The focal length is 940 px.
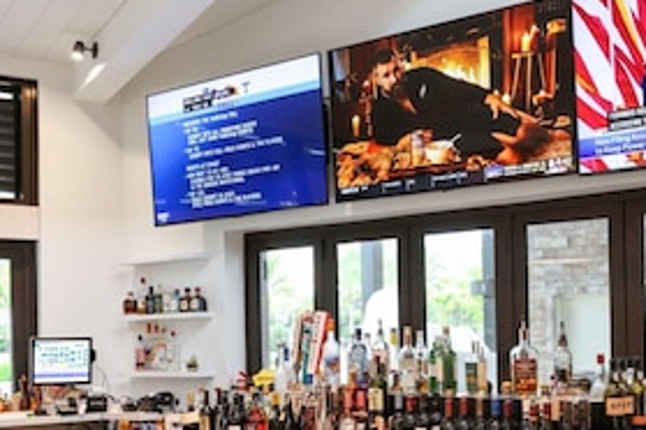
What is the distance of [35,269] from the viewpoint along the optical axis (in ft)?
24.2

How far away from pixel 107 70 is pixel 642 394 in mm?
4991

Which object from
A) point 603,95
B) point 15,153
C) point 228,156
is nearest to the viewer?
point 603,95

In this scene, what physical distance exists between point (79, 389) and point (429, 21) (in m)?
3.71

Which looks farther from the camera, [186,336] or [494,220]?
[186,336]

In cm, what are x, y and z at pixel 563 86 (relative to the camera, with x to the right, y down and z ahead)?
(116, -62, 449)

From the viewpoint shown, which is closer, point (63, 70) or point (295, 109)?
point (295, 109)

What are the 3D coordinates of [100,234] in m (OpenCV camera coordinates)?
(-1.72, 0.17, 7.59)

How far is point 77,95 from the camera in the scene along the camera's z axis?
757cm

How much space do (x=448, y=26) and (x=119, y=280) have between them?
378 centimetres

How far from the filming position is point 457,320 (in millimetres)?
5511

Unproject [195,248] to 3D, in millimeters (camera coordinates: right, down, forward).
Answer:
(-918, 258, 7013)

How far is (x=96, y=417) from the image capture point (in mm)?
6454

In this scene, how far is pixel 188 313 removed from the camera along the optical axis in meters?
6.93

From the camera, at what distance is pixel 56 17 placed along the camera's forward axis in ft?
21.9

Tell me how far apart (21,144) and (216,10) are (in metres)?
1.90

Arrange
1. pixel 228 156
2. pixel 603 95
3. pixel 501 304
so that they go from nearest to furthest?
1. pixel 603 95
2. pixel 501 304
3. pixel 228 156

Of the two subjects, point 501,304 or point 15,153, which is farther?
point 15,153

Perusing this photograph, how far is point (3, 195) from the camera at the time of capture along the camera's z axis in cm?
731

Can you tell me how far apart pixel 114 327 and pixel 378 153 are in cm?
315

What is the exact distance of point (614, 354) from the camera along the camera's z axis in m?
4.63

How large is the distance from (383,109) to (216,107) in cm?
139

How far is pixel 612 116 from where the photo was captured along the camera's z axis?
4306 mm
